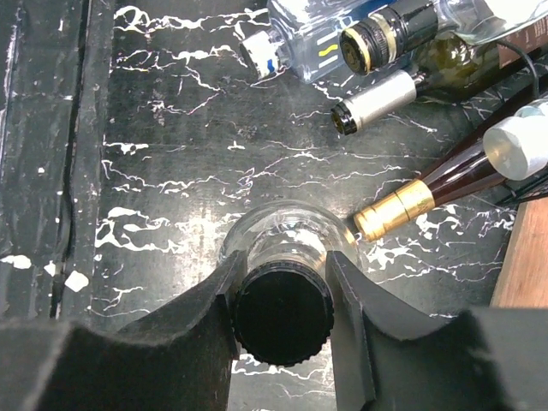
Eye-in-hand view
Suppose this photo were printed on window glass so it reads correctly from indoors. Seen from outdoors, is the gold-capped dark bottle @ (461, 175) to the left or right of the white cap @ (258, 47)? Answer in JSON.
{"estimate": "left"}
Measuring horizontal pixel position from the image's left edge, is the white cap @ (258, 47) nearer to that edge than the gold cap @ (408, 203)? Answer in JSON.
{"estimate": "yes"}
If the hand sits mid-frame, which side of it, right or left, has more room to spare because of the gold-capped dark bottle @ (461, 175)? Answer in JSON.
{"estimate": "left"}
